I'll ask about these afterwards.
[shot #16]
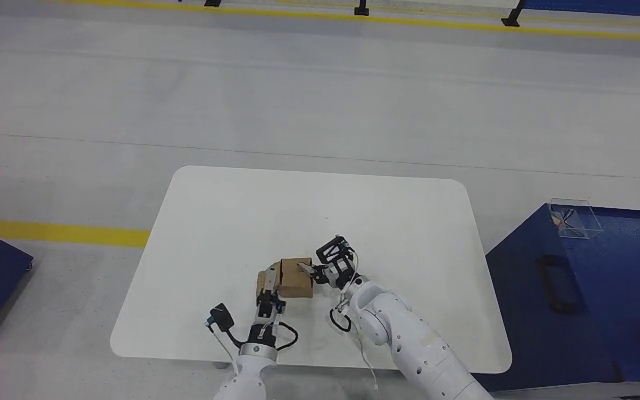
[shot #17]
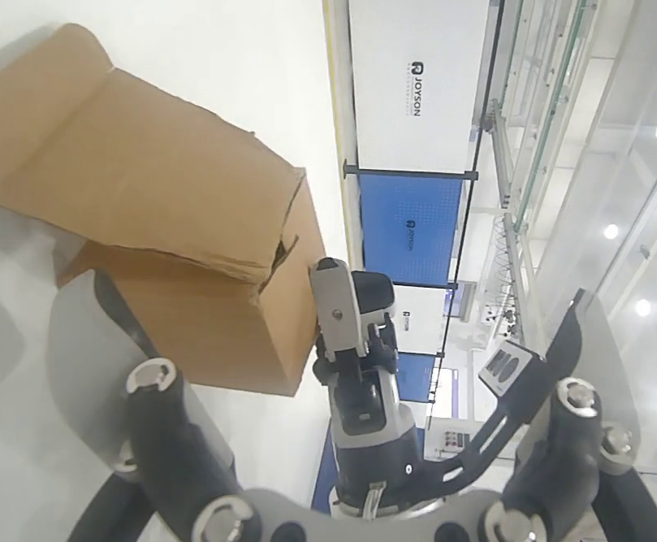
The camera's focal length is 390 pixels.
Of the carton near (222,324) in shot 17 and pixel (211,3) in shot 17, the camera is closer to the carton near (222,324) in shot 17.
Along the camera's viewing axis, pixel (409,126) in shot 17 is 3.100 m out.
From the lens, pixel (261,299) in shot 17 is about 0.146 m away.
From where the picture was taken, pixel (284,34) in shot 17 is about 0.353 m away.
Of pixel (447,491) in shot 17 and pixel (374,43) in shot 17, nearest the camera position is pixel (447,491) in shot 17.
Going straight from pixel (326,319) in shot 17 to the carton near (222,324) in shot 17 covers 0.063 m.
